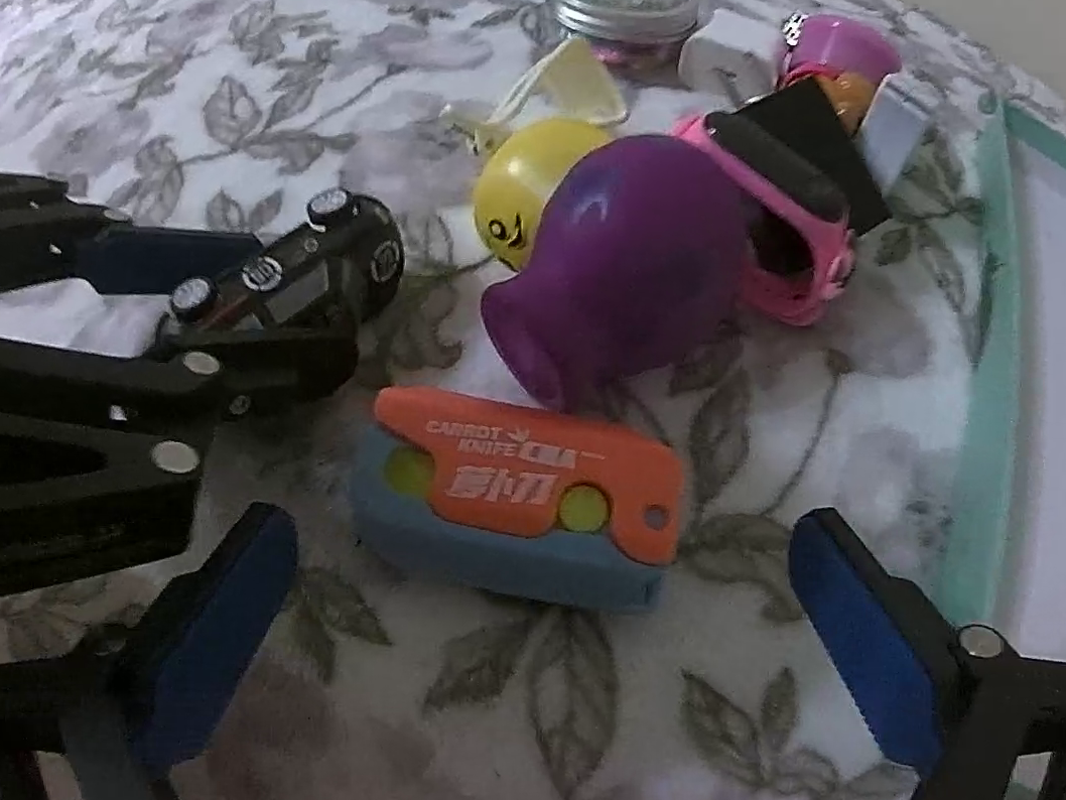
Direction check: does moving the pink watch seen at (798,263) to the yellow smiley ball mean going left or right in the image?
left
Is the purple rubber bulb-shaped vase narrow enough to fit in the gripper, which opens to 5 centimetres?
no
